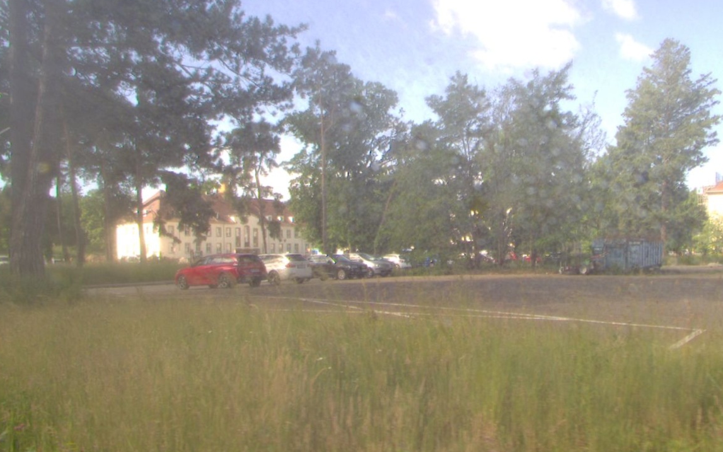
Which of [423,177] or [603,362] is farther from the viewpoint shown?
[423,177]

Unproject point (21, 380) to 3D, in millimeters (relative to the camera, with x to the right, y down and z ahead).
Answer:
(-2914, 1292, 5647)

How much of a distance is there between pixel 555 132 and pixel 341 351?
102 ft

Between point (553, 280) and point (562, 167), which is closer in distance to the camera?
point (553, 280)

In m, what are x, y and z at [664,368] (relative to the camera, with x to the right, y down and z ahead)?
(2.40, 1.08, 4.63)

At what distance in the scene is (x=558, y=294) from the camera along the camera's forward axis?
17.5 metres

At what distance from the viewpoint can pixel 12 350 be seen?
5.84 meters

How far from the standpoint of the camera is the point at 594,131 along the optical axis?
29373 mm

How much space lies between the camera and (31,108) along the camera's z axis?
17898 mm

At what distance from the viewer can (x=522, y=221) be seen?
30.2 meters

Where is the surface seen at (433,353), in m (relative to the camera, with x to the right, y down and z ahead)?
(0.68, 1.15, 5.73)

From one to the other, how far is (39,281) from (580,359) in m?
13.2

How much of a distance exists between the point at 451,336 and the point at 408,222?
30757 millimetres

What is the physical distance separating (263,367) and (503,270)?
26.9 metres

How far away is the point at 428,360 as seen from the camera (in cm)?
549

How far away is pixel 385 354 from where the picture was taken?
493cm

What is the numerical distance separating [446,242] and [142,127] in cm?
1496

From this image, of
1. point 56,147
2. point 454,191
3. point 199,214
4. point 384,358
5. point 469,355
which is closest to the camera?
point 469,355

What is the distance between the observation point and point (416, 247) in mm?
36691

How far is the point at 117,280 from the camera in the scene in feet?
117

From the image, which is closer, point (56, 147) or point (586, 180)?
point (56, 147)

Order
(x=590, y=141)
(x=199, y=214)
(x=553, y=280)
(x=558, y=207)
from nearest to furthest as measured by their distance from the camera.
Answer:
(x=553, y=280)
(x=590, y=141)
(x=558, y=207)
(x=199, y=214)

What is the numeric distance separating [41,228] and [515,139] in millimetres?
21109
